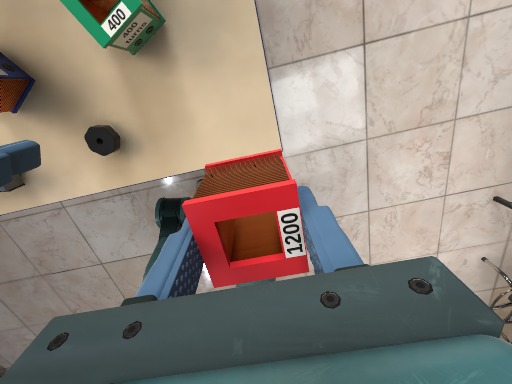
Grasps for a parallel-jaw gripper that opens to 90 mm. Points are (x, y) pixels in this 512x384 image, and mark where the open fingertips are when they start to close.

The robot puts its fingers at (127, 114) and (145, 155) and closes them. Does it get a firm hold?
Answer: No

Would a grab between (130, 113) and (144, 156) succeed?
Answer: No

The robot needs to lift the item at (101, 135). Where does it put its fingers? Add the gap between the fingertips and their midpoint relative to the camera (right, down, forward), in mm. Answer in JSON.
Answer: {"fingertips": [[93, 117], [118, 158]], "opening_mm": 60, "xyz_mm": [-204, -73, 315]}

